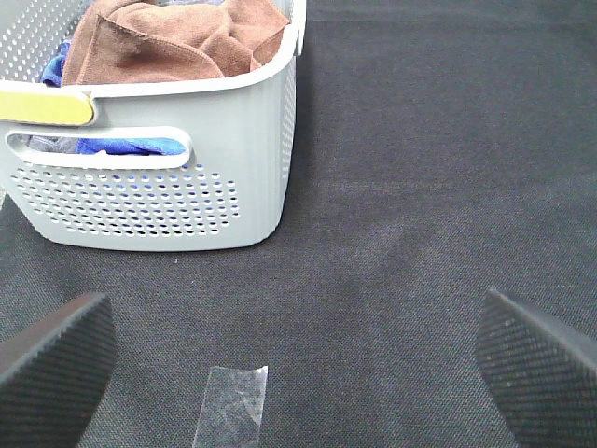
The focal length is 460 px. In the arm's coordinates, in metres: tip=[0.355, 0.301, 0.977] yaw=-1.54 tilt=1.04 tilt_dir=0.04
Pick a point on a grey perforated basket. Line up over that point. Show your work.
Grey perforated basket: at (169, 200)
Going straight down, the gripper lands: below the image
Error right in the image ≈ -0.099 m
Error up in the image ≈ 0.177 m
Image right, in the arm's axes = (cos(yaw), sin(yaw)) = (cos(-1.54), sin(-1.54)) = (0.031, -1.000)
Image up, in the arm's axes = (-sin(yaw), cos(yaw)) = (1.000, 0.031)
Move = error right × image right + error up × image up = -0.099 × (0.031, -1.000) + 0.177 × (1.000, 0.031) = (0.174, 0.104) m
New position = tip + move = (0.355, 0.301) + (0.174, 0.104) = (0.529, 0.405) m
Length of the move = √(0.174² + 0.104²) = 0.203 m
Lined up already (within 0.02 m)? 0.203 ≥ 0.02, so no
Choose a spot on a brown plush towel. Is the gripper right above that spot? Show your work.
Brown plush towel: at (173, 38)
Going straight down, the gripper lands: below the image
Error right in the image ≈ -0.124 m
Error up in the image ≈ 0.380 m
Image right, in the arm's axes = (cos(yaw), sin(yaw)) = (cos(-1.54), sin(-1.54)) = (0.031, -1.000)
Image up, in the arm's axes = (-sin(yaw), cos(yaw)) = (1.000, 0.031)
Move = error right × image right + error up × image up = -0.124 × (0.031, -1.000) + 0.380 × (1.000, 0.031) = (0.376, 0.136) m
New position = tip + move = (0.355, 0.301) + (0.376, 0.136) = (0.731, 0.437) m
Length of the move = √(0.376² + 0.136²) = 0.400 m
Lined up (within 0.02 m)? 0.400 ≥ 0.02, so no
